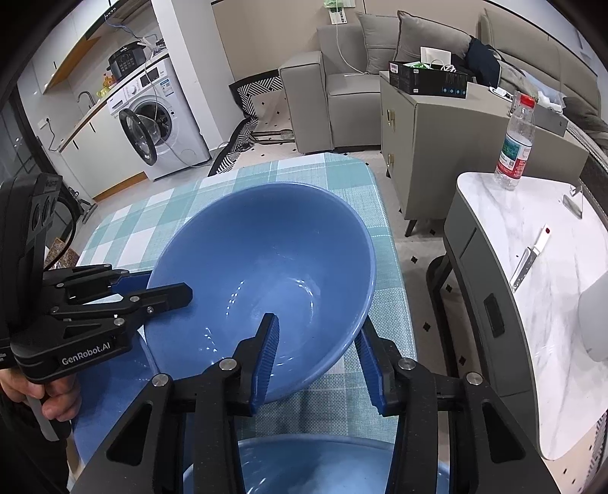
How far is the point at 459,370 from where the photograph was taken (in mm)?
505

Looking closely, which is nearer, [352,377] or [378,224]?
[352,377]

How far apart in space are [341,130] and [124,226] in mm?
1012

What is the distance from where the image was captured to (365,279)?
12.8cm

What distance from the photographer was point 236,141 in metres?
1.388

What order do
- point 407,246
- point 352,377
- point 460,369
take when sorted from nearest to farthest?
point 352,377 < point 460,369 < point 407,246

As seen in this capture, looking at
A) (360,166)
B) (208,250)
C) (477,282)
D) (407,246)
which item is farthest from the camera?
(407,246)

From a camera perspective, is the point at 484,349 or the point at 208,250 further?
the point at 484,349

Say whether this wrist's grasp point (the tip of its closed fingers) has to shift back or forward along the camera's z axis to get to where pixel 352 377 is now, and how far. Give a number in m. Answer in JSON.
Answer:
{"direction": "forward", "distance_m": 0.041}

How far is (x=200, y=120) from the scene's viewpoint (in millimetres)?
1136

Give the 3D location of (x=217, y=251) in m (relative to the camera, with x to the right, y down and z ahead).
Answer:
(-0.087, -0.010, 0.195)

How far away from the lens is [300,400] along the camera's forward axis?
0.542ft

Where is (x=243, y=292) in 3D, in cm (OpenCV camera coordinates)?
(-6.4, 2.7, 20.4)

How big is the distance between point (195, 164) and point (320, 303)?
162.4 centimetres

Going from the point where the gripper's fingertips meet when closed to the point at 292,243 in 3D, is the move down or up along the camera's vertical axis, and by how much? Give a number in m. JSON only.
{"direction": "up", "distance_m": 0.053}

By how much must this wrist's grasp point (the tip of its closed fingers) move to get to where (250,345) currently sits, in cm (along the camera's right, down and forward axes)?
(-2.8, -0.2, -3.8)

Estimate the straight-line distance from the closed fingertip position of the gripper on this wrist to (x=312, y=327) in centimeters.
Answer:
4.8

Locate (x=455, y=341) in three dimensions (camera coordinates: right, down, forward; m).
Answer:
(0.402, 0.225, 0.550)

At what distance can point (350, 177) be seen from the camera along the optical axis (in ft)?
1.006

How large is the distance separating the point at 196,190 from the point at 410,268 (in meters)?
0.638

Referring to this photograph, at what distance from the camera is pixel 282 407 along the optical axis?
0.163m

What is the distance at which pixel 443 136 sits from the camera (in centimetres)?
41.8

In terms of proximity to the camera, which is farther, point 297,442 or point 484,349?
point 484,349

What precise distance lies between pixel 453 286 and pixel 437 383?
2.280ft

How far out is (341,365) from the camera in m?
0.177

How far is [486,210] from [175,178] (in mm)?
1757

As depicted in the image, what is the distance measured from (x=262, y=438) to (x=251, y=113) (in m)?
2.008
